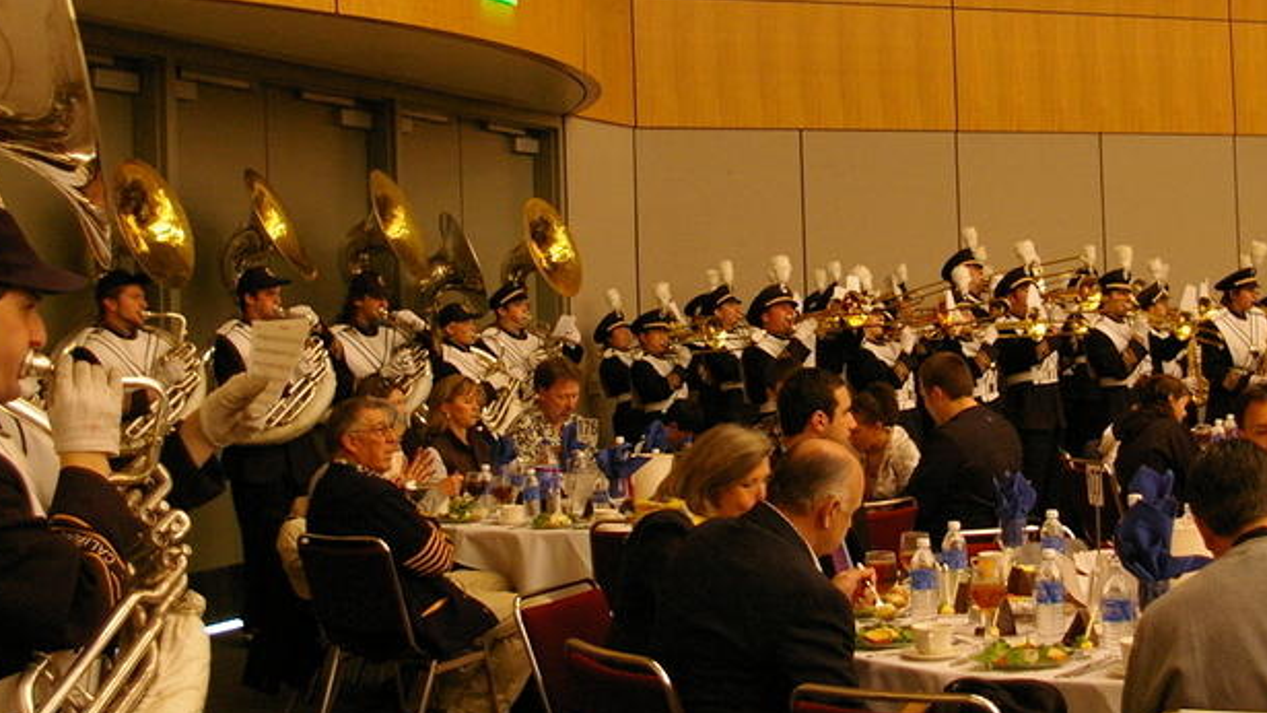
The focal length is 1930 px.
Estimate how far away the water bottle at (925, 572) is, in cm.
498.0
